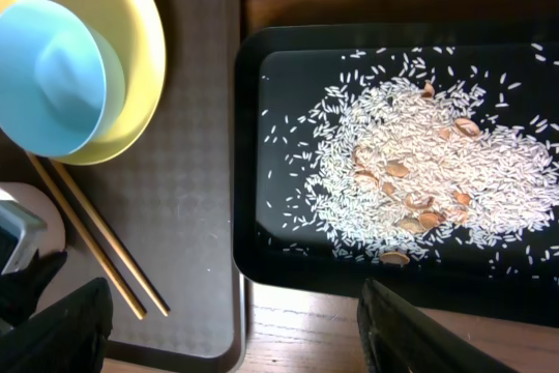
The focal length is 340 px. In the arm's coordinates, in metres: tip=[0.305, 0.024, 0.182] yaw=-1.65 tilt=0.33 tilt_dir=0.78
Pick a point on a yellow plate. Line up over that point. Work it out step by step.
Yellow plate: at (124, 20)
Going straight down, the gripper lands at: (291, 180)
Gap right in the picture ~ -0.142 m
Gap up in the picture ~ 0.129 m
Picture right, in the arm's axes = (cos(yaw), sin(yaw)) = (cos(-1.65), sin(-1.65)) = (-0.079, -0.997)
Picture up, in the arm's axes = (-sin(yaw), cos(yaw)) = (0.997, -0.079)
Move = gap right * picture right + gap up * picture up = -0.142 * (-0.079, -0.997) + 0.129 * (0.997, -0.079) = (0.140, 0.131) m
Goal = tip + move = (0.305, 0.024) + (0.140, 0.131) = (0.445, 0.155) m
Length of the move = sqrt(0.140**2 + 0.131**2) = 0.192 m
Lined up already (within 0.02 m)? 0.192 >= 0.02, so no
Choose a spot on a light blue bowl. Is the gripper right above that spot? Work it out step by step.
Light blue bowl: at (51, 66)
Going straight down, the gripper lands at: (291, 180)
Gap right in the picture ~ -0.222 m
Gap up in the picture ~ 0.095 m
Picture right, in the arm's axes = (cos(yaw), sin(yaw)) = (cos(-1.65), sin(-1.65)) = (-0.079, -0.997)
Picture up, in the arm's axes = (-sin(yaw), cos(yaw)) = (0.997, -0.079)
Move = gap right * picture right + gap up * picture up = -0.222 * (-0.079, -0.997) + 0.095 * (0.997, -0.079) = (0.112, 0.214) m
Goal = tip + move = (0.305, 0.024) + (0.112, 0.214) = (0.417, 0.238) m
Length of the move = sqrt(0.112**2 + 0.214**2) = 0.242 m
Lined up (within 0.02 m)? 0.242 >= 0.02, so no
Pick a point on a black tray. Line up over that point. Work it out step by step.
Black tray: at (448, 285)
Going straight down, the gripper lands at: (291, 180)
Gap right in the picture ~ 0.123 m
Gap up in the picture ~ -0.073 m
Picture right, in the arm's axes = (cos(yaw), sin(yaw)) = (cos(-1.65), sin(-1.65)) = (-0.079, -0.997)
Picture up, in the arm's axes = (-sin(yaw), cos(yaw)) = (0.997, -0.079)
Move = gap right * picture right + gap up * picture up = 0.123 * (-0.079, -0.997) + (-0.073) * (0.997, -0.079) = (-0.082, -0.117) m
Goal = tip + move = (0.305, 0.024) + (-0.082, -0.117) = (0.223, -0.093) m
Length of the move = sqrt((-0.082)**2 + (-0.117)**2) = 0.143 m
Lined up already (within 0.02 m)? 0.143 >= 0.02, so no
